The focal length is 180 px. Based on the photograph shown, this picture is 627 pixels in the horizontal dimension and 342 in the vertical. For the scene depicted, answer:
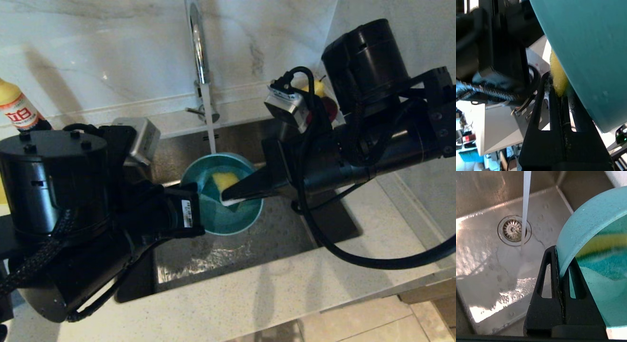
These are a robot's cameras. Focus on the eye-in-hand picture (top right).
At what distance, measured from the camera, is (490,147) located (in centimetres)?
180.9

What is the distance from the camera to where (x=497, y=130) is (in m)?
1.991

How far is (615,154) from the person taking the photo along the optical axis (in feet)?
3.058

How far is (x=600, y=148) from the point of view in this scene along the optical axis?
0.239ft

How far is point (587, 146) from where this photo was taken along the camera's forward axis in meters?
0.074
